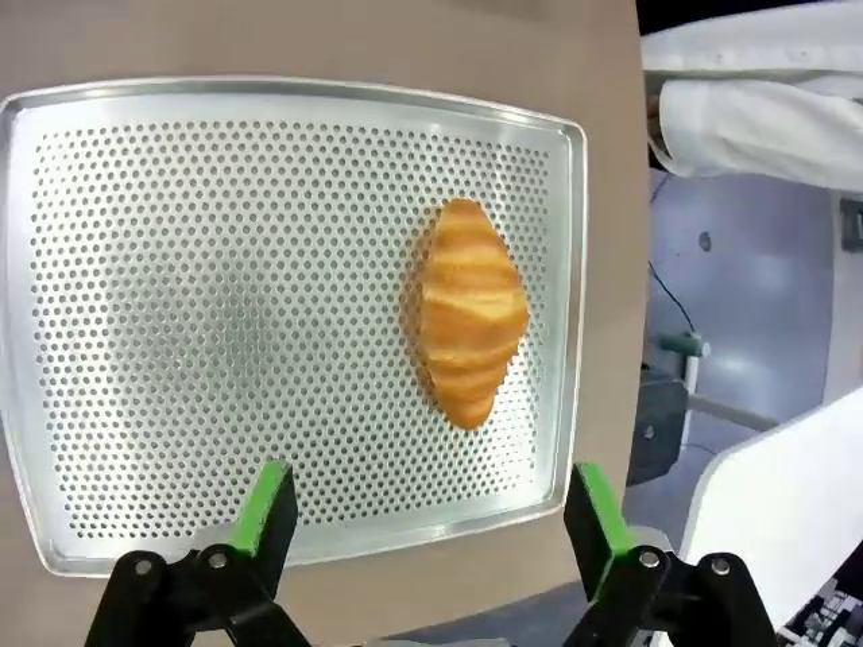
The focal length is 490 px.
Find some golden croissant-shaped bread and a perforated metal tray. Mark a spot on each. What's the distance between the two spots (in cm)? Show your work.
Golden croissant-shaped bread: at (475, 299), depth ~ 27.9 cm
Perforated metal tray: at (211, 235), depth ~ 26.0 cm
Offset across the image ~ 15.7 cm
Depth offset = 27.9 - 26.0 = 1.9 cm
Distance = sqrt(offset across the image**2 + depth offset**2) = sqrt(15.7**2 + 1.9**2) = 15.8 cm
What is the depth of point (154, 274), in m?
0.25
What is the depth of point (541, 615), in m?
1.62
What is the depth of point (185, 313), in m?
0.26
